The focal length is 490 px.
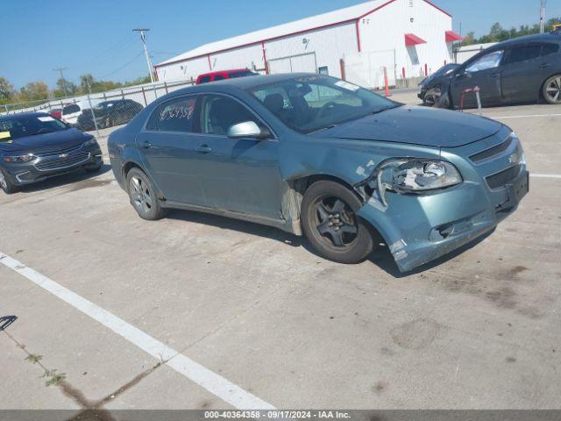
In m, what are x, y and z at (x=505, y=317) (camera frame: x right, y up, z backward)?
(1.45, -0.69, -3.17)

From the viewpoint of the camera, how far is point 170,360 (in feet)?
10.7

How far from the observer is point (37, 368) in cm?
339

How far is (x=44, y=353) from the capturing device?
141 inches

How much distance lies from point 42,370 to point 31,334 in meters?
0.64

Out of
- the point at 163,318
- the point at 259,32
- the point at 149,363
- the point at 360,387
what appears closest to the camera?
the point at 360,387

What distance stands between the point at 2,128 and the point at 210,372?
954cm

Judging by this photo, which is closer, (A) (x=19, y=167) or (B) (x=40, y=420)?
(B) (x=40, y=420)

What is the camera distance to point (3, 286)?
4.98 metres

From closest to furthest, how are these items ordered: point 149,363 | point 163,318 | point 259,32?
point 149,363 < point 163,318 < point 259,32

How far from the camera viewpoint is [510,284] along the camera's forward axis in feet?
11.7

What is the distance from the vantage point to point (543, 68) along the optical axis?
10.6m

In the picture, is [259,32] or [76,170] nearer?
[76,170]

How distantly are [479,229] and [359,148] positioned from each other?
106cm

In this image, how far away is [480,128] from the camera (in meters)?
3.99

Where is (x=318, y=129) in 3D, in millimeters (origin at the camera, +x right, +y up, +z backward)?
(335, 713, -4328)

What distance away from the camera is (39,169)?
9.62 m

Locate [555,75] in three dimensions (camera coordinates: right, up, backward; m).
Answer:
(5.86, 2.87, -10.49)

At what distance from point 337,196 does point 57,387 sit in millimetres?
2387

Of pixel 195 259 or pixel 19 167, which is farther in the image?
pixel 19 167

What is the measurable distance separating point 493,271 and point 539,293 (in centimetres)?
44

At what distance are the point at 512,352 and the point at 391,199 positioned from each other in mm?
1277

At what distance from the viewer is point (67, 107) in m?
27.5
